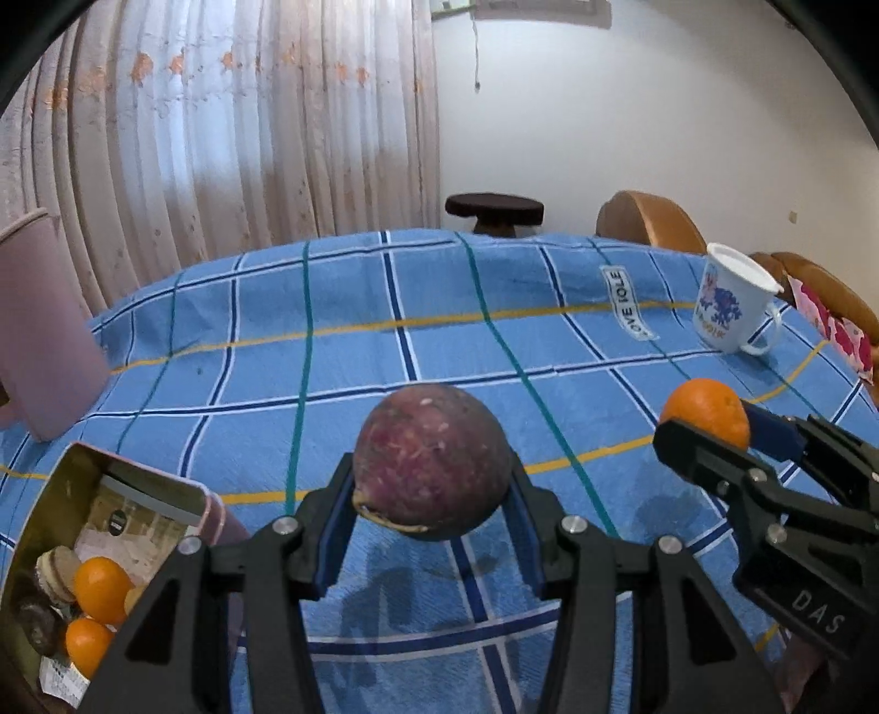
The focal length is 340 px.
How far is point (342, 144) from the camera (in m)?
1.240
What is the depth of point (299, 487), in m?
0.163
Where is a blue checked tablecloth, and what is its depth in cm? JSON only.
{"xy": [385, 341], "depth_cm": 27.1}
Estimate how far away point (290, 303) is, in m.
0.284
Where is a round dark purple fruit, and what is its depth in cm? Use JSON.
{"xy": [432, 459], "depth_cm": 8.3}
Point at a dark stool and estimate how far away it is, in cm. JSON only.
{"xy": [495, 212], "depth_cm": 174.8}
